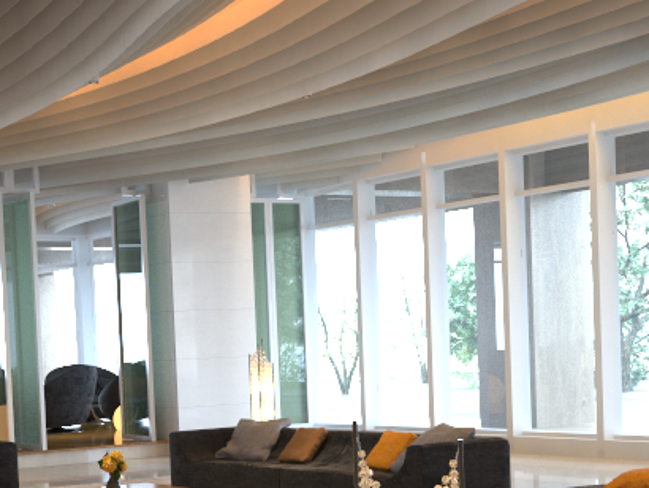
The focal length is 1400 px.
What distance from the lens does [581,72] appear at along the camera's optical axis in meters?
12.5

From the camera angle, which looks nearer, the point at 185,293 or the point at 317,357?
the point at 185,293

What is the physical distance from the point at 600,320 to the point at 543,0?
5.28 metres

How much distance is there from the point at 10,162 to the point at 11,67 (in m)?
3.70

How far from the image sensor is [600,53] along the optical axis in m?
12.1

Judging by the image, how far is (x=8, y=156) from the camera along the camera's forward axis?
608 inches

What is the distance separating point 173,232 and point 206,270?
0.68 m

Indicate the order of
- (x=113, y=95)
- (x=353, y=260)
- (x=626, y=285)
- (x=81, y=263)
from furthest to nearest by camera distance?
1. (x=81, y=263)
2. (x=353, y=260)
3. (x=626, y=285)
4. (x=113, y=95)

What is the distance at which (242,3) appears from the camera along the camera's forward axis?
450 inches

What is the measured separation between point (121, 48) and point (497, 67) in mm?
3385

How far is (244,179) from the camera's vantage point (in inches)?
738

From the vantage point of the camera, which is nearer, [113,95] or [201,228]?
[113,95]

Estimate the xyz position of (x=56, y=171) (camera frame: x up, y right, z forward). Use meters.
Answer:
(0.91, -3.35, 17.54)

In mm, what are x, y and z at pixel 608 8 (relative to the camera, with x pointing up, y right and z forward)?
(1662, 2021, 10652)

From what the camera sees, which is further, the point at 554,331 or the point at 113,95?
the point at 554,331

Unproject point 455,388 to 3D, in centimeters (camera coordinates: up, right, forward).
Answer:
(-180, 162, 1761)

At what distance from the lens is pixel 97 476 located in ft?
50.6

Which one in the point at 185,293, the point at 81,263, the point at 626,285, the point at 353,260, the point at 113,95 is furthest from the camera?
the point at 81,263

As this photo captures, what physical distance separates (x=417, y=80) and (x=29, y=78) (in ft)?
11.0

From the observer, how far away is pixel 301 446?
12541 millimetres

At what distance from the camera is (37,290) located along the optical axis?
1715 cm

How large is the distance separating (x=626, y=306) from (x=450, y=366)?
2.90m

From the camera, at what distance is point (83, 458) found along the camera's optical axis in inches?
682
